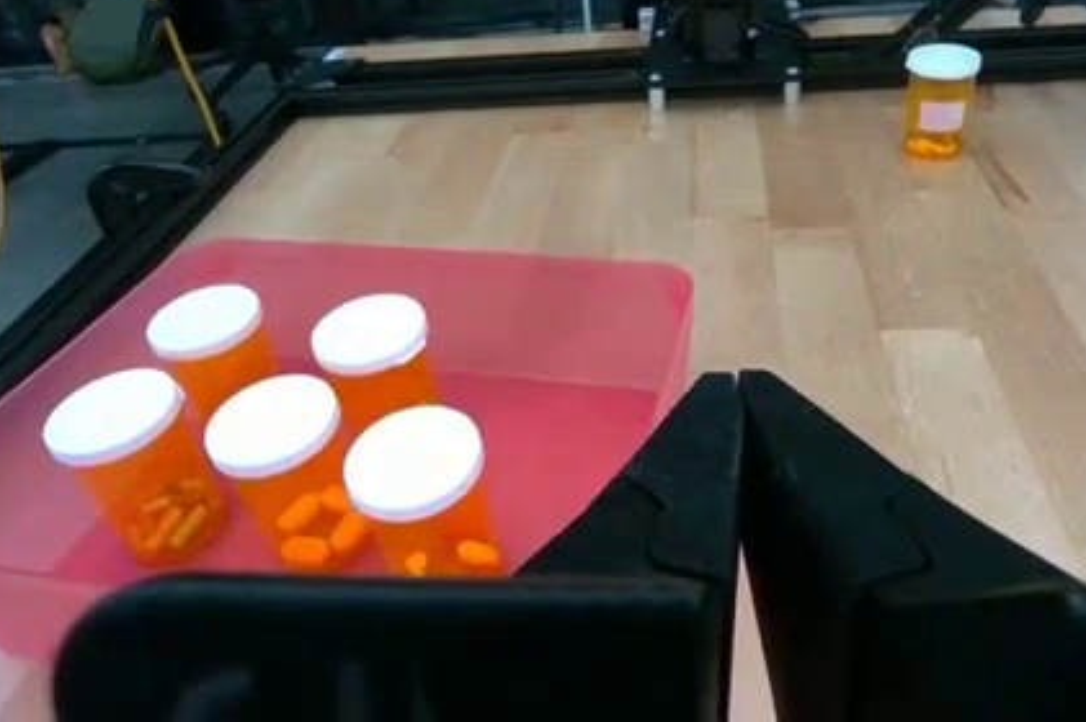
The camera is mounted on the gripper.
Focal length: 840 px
> How long is the pill bottle at (x=119, y=437) physically?
(A) 13 centimeters
(B) 22 centimeters
(C) 8 centimeters
(D) 5 centimeters
C
> How far away from the viewer does the pill bottle at (x=119, y=437) sit?
(A) 46 centimeters
(B) 30 centimeters
B
